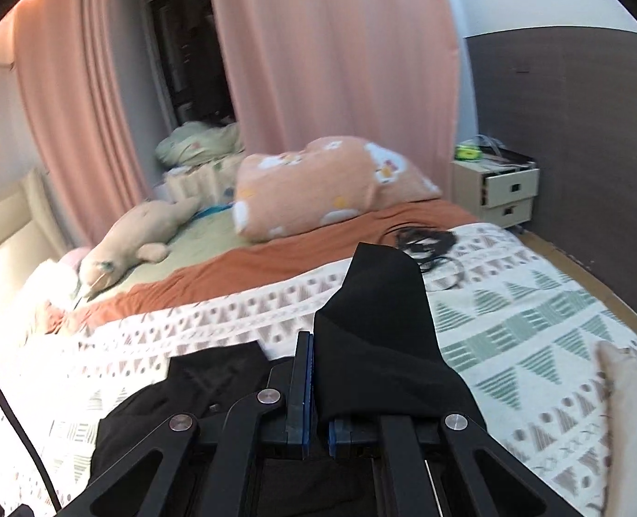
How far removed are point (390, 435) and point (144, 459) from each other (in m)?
0.063

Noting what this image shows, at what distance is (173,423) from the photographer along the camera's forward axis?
0.062 m

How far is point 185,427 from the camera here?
0.061m

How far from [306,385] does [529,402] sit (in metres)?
0.330

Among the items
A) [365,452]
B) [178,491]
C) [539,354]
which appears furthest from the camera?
[539,354]

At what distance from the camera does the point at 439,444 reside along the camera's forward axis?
0.060 meters

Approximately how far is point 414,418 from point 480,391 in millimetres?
304

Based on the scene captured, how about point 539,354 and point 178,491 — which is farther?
point 539,354

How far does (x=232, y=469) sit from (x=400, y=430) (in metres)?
0.043

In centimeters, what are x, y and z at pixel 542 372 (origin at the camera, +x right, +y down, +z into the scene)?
(29.8, 14.9, 27.3)

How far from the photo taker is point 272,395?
0.078 meters

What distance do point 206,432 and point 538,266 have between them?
601mm

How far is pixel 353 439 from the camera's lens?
6.7 cm

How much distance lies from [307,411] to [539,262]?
586mm

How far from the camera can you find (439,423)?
0.217 ft

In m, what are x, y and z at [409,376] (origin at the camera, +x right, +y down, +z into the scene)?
(0.031, 0.040, 0.088)

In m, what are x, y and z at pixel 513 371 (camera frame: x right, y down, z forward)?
(0.259, 0.147, 0.295)

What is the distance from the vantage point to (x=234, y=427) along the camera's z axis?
0.063 metres

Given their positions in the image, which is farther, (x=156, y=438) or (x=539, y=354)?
(x=539, y=354)

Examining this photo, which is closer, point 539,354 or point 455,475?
point 455,475

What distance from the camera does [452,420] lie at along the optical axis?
0.064m

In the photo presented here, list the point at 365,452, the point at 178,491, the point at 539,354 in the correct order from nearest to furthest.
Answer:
1. the point at 178,491
2. the point at 365,452
3. the point at 539,354

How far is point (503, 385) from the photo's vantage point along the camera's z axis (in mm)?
282
